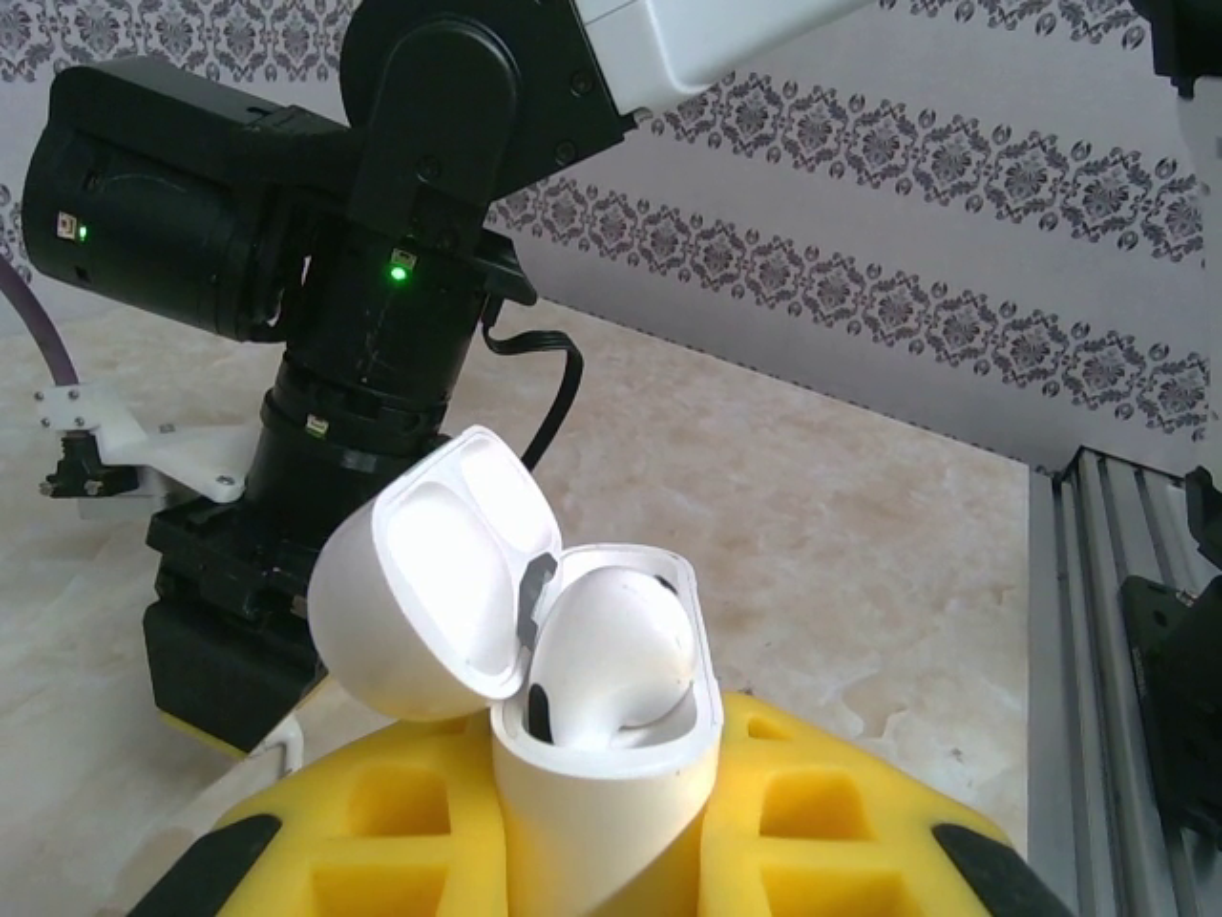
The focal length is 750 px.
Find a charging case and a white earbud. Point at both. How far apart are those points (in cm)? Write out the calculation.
Charging case: at (440, 583), depth ≈ 6.9 cm
White earbud: at (613, 667), depth ≈ 6.8 cm
Offset across the image ≈ 1.8 cm
Depth offset = 6.9 - 6.8 = 0.1 cm
Distance = √(offset across the image² + depth offset²) = √(1.8² + 0.1²) = 1.8 cm
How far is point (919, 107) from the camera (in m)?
0.618
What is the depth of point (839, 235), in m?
0.689
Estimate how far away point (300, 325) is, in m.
0.231
